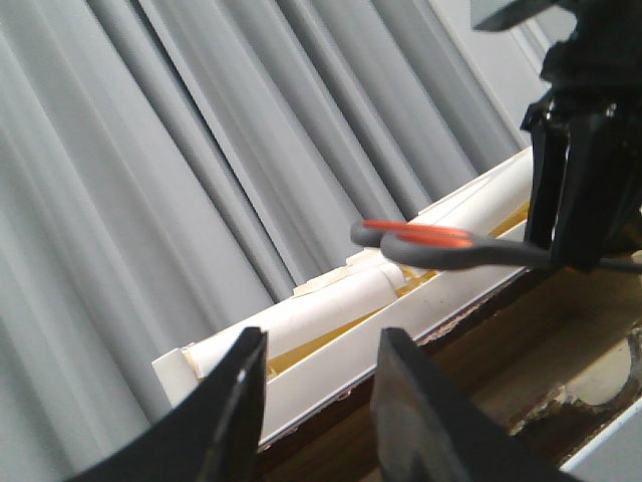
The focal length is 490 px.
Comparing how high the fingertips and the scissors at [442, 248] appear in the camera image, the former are lower.
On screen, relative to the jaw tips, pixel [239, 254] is higher.
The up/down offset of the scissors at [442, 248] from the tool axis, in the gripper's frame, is 0.8in down.
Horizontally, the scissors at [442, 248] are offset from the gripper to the right.
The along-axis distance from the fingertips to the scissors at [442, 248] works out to 4.4in.
